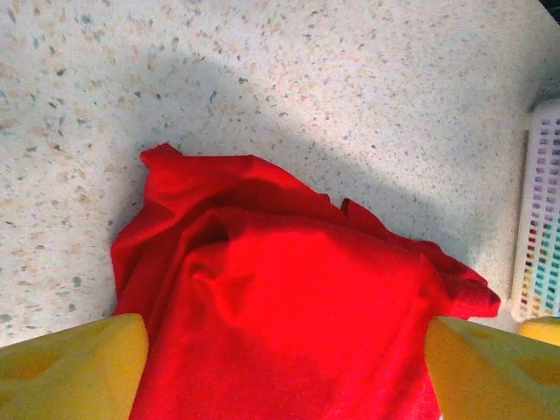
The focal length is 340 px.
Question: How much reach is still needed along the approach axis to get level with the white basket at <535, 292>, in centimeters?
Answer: 25.2cm

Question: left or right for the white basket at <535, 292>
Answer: Right

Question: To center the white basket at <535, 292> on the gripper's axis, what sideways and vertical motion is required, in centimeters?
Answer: Right 30.0cm / down 19.9cm

